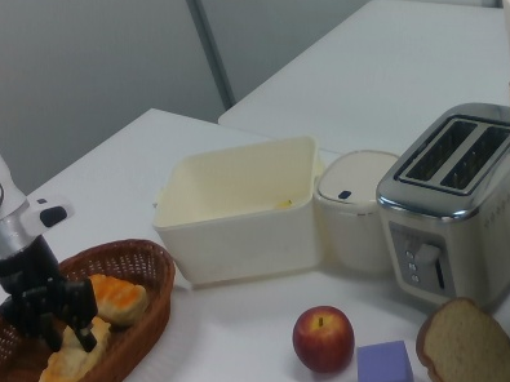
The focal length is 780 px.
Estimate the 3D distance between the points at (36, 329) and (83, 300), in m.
0.096
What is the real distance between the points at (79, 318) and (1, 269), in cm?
12.3
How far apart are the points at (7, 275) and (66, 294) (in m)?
0.086
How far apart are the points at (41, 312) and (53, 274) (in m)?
0.066
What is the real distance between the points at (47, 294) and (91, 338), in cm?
8.8
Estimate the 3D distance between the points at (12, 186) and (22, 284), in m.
0.127
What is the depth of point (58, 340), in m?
1.100
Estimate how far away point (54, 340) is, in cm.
109.2
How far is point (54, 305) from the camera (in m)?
1.041
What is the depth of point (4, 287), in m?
1.015
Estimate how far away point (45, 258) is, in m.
1.027
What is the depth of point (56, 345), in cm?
109.2
